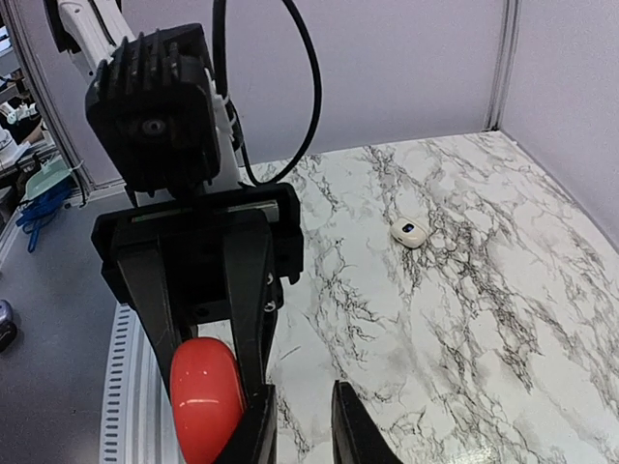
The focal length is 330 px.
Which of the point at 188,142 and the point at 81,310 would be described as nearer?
the point at 188,142

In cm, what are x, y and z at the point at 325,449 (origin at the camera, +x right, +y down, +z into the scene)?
(2.5, 22.5, 29.0)

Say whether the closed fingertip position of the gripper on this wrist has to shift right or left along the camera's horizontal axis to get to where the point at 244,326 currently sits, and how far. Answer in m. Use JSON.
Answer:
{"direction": "left", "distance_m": 0.022}

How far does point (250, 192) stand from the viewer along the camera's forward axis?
15.4cm

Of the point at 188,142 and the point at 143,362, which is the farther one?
the point at 143,362

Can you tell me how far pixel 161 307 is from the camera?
0.115 metres

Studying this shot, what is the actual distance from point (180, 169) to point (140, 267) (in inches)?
1.75

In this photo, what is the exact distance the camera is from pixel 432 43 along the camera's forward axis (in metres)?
0.604

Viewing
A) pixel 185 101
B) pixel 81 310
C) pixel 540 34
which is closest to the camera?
pixel 185 101

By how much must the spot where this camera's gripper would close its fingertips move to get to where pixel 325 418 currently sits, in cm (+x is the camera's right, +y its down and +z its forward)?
(2.4, 14.8, 22.2)

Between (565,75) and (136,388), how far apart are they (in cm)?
90.0

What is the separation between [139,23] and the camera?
1.584ft

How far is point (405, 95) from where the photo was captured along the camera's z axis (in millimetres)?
682

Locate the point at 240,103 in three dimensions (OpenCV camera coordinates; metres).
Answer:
(-0.123, -0.254, 0.635)

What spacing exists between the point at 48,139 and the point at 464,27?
129.3cm

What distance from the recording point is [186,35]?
0.511 ft

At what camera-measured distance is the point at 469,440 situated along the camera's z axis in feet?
0.893

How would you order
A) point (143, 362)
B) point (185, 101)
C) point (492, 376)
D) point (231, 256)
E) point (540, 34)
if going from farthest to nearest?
point (540, 34) → point (143, 362) → point (492, 376) → point (231, 256) → point (185, 101)

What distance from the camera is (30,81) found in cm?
46.7

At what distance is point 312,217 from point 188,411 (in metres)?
0.467

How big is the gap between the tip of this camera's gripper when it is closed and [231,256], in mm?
61

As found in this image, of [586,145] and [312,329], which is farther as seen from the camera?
[586,145]

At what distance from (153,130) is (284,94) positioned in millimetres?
603

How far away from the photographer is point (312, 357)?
369 mm

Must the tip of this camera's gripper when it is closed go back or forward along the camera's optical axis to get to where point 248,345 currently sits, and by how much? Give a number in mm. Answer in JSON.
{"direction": "forward", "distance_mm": 18}

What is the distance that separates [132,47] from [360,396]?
361 mm

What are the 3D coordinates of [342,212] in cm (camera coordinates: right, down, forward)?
(6.8, -2.9, 54.1)
